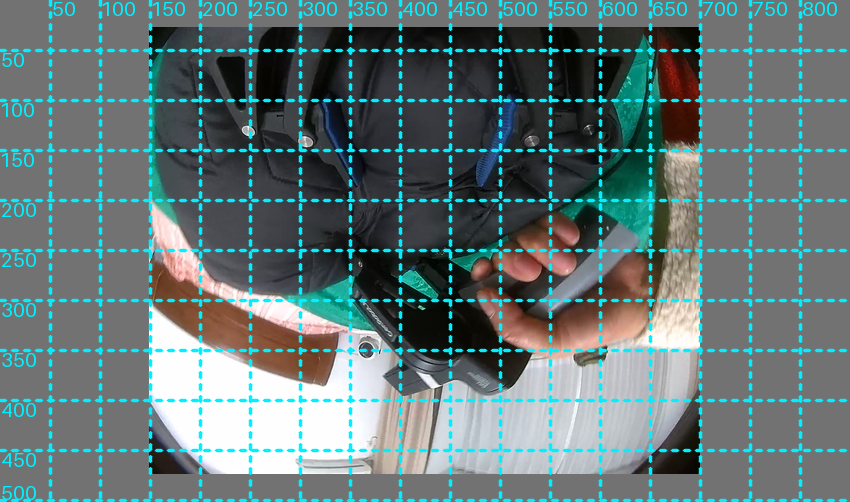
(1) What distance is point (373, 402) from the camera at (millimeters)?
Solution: 1853
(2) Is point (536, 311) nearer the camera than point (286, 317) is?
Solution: Yes
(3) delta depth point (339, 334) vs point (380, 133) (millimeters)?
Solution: 1828
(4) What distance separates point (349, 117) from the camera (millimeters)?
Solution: 76
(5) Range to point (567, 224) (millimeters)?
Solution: 95
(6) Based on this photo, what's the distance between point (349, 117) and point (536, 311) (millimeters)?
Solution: 133
